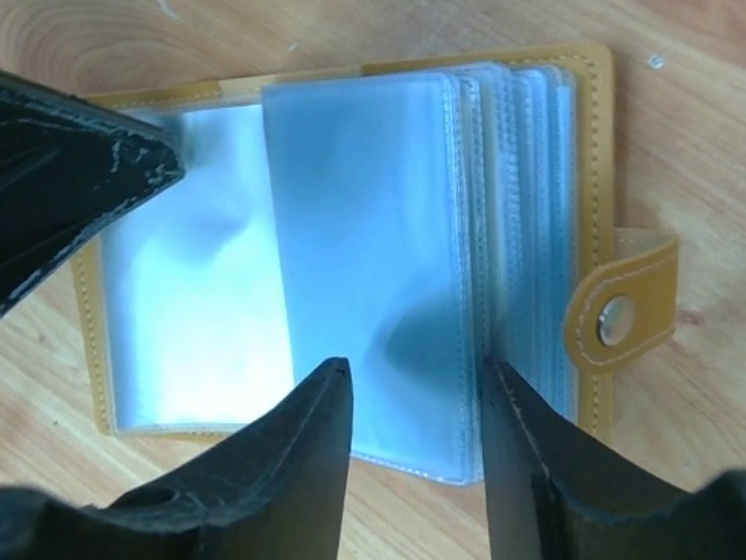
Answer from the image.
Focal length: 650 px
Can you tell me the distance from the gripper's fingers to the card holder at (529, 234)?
0.045 m, roughly.

